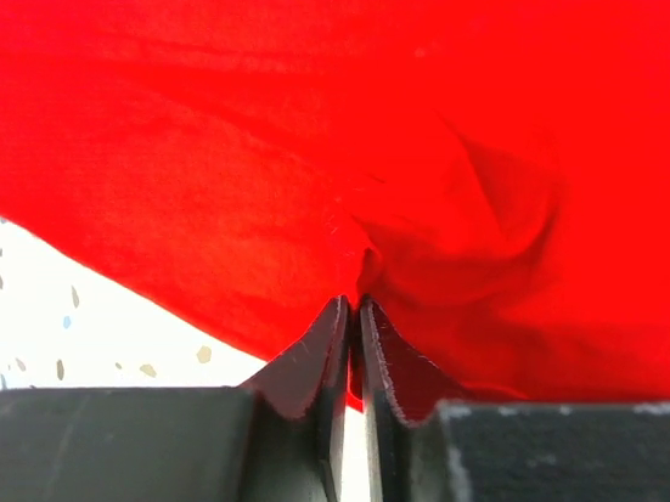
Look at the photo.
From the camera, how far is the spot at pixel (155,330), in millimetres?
301
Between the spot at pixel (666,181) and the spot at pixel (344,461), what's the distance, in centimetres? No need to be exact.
18
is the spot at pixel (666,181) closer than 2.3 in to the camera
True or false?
False.
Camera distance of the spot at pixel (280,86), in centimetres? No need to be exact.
21
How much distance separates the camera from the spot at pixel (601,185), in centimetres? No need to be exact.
15
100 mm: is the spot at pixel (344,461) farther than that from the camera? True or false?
True.
